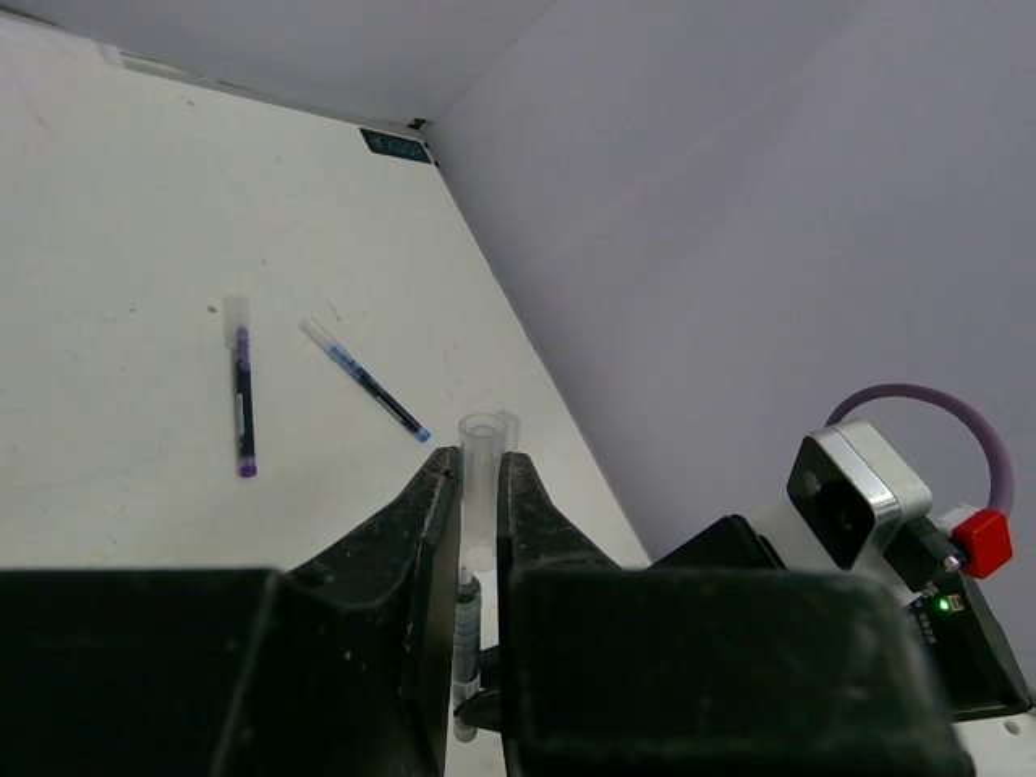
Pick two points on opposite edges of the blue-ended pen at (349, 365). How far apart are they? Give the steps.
True size ≈ 14.0 cm
Edge pixels: (305, 321), (424, 440)
Apparent size = √((424 - 305)² + (440 - 321)²) = 168 px
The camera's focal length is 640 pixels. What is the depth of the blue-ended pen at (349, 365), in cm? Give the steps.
Distance = focal length × true size / apparent size = 640 × 14.0 / 168 = 53.3 cm
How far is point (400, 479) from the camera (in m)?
0.52
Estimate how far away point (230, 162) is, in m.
0.54
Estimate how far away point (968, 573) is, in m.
0.21
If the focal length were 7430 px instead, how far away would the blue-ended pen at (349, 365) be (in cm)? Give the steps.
Distance = focal length × true size / apparent size = 7430 × 14.0 / 168 = 619.2 cm
